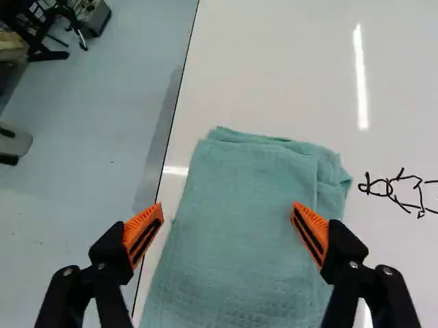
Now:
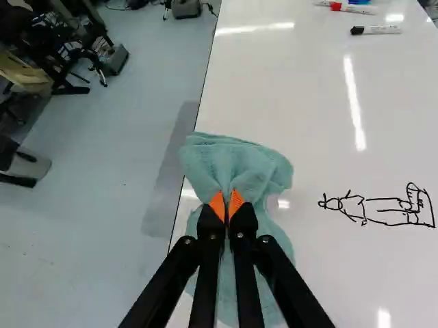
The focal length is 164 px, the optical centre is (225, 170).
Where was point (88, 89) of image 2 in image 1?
[67, 53]
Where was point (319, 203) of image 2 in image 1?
[360, 186]
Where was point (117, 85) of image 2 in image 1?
[99, 48]
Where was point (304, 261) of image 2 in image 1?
hidden
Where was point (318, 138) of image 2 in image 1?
[358, 94]
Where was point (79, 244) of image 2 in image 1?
[68, 224]
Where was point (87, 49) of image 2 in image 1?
[62, 5]
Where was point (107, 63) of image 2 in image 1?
[85, 21]
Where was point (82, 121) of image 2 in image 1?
[62, 91]
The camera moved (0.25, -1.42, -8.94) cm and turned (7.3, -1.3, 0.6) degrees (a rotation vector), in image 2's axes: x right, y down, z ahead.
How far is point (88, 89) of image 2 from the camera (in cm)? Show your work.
Match in image 1: (67, 53)
Lens distortion: too large to triangulate
Depth by eye ≈ 182.2 cm
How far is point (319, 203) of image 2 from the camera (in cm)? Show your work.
Match in image 1: (360, 186)
Lens distortion: small
Corrected for the turn = (360, 186) rotated by (-7.3, 1.3, -0.6) degrees = (370, 206)
Parallax in x = 370 − 319 = 51 px
Pixels from centre = 370 − 225 = 145 px
Depth = (focal length × move right − pixels from centre × move ahead) ÷ parallax = (164 × 0.25 − 145 × (-8.94)) ÷ 51 = (41 − (-1296.3)) ÷ 51 = 1337.3 ÷ 51 = 26.2 cm
